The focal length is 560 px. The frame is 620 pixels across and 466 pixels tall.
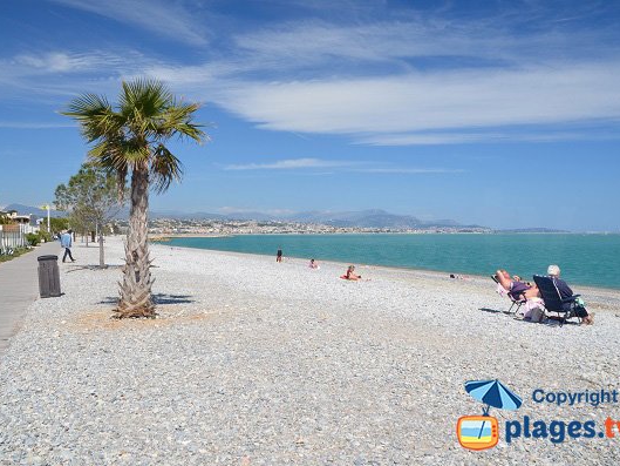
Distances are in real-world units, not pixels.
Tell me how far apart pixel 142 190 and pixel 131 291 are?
190 cm

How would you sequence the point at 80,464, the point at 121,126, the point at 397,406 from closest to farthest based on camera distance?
the point at 80,464
the point at 397,406
the point at 121,126

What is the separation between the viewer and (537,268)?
4975cm

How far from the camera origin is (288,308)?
1265 cm

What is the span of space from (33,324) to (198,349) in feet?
12.8

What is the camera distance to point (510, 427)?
5.09 m

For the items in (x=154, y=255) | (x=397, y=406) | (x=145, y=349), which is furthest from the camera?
(x=154, y=255)

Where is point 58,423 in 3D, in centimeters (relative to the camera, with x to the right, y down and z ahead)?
(-226, 170, 503)

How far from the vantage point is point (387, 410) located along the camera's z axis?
5.47m

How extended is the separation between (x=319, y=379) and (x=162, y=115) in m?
6.43

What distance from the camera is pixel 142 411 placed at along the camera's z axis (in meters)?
5.34

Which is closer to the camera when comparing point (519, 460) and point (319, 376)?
point (519, 460)

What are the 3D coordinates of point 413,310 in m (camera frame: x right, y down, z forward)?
(2.41, 1.81, 13.12)

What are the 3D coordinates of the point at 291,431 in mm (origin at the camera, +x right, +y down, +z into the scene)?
(-164, 1731, 4906)

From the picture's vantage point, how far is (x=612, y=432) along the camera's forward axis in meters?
5.09

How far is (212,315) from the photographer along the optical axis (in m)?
11.4

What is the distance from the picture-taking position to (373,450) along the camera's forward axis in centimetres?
453

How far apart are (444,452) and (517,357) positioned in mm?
3879

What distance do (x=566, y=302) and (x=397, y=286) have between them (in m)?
9.21

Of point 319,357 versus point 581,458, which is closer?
point 581,458

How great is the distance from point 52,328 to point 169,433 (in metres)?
5.96

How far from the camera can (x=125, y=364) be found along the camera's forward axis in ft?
23.5

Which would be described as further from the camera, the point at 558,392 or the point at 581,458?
the point at 558,392
